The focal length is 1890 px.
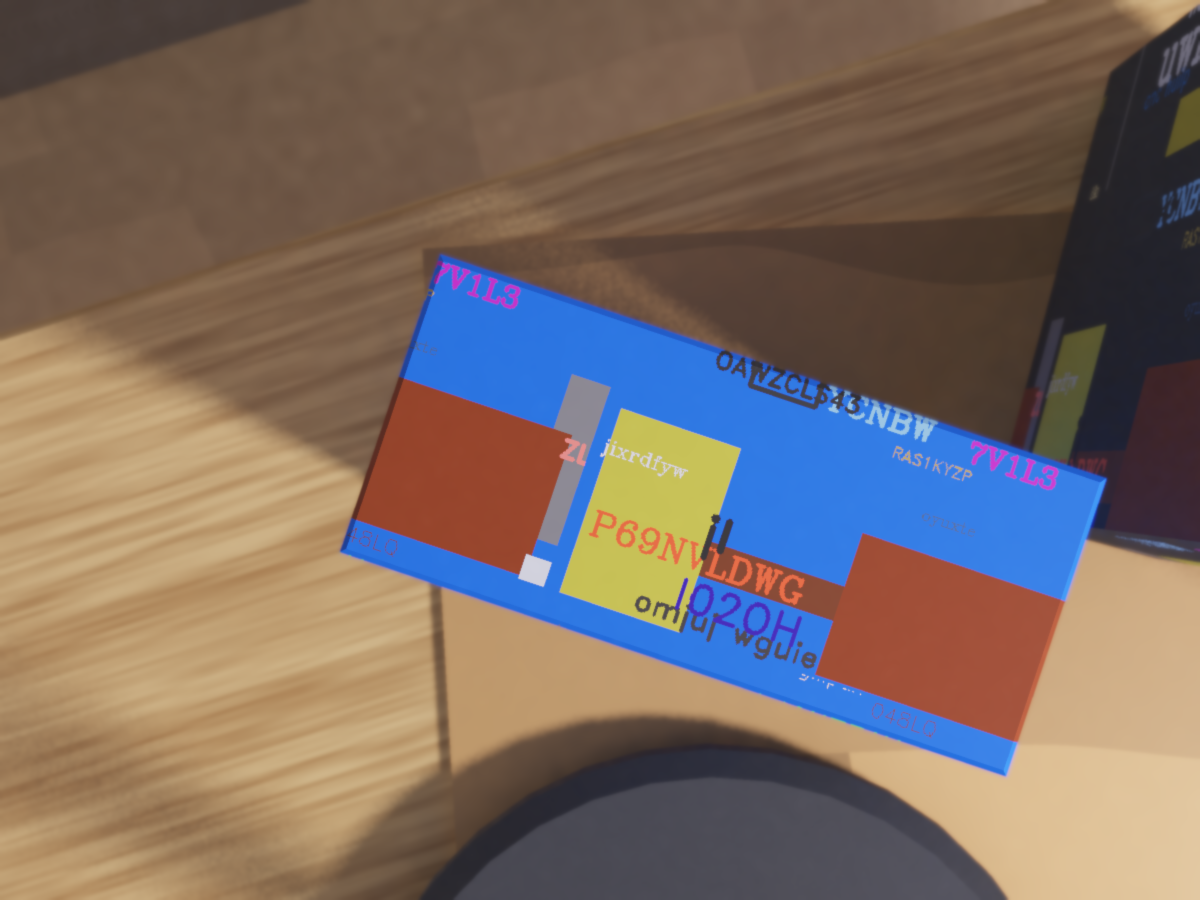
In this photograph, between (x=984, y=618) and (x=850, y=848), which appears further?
(x=850, y=848)

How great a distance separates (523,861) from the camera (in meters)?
0.385

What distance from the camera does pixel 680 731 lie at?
403 mm

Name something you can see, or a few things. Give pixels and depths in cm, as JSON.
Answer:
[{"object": "box", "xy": [723, 515], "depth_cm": 24.1}]

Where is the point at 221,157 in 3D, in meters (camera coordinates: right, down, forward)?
(-0.254, -0.197, 1.267)

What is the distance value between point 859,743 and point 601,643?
2.33 inches

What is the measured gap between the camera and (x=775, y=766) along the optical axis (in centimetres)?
38.8

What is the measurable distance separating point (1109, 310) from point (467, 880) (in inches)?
6.71

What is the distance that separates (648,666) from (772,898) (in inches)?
2.16

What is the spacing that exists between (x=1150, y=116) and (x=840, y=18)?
37.01 inches

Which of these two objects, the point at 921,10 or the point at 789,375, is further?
the point at 921,10

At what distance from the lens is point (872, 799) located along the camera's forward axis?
0.388 m

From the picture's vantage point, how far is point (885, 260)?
0.404 meters

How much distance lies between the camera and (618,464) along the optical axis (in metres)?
0.241

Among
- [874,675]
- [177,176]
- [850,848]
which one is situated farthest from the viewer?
[177,176]

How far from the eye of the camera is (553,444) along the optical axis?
24.1 centimetres

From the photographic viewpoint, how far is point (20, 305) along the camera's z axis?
126.6 cm

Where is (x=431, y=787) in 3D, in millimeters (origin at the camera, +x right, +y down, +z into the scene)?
(-36, 73, 406)
